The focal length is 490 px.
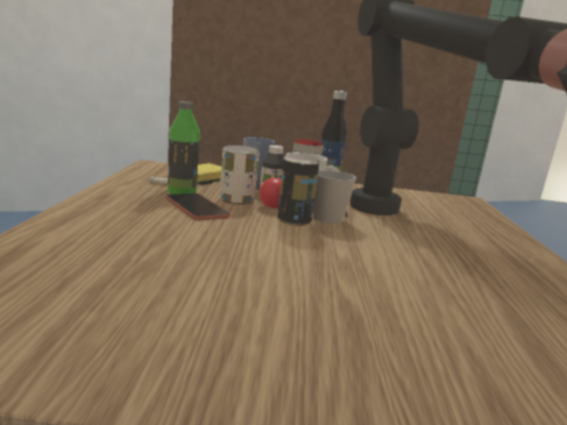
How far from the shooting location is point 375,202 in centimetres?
103.7

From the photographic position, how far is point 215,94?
1599 mm

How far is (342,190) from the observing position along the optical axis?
929 millimetres

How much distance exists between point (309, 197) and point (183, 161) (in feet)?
0.941

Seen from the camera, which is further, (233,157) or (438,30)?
(233,157)

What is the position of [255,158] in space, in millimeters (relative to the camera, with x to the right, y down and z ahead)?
(-58, -107, 998)

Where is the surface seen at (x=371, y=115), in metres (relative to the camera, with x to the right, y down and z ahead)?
(0.178, -0.195, 1.024)

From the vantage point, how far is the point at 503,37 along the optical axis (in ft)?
2.352

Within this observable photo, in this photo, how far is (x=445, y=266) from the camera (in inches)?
31.40

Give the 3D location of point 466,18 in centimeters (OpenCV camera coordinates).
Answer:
(29.1, -31.0, 82.5)

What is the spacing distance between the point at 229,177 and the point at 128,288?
439 millimetres

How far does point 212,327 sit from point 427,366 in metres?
0.228

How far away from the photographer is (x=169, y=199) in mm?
972

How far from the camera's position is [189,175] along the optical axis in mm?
1026

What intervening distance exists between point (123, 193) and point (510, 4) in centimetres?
153.0

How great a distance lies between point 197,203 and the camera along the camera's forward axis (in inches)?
37.75

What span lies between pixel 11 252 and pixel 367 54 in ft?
3.978

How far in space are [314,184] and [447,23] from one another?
0.341 m

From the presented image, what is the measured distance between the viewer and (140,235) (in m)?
0.774
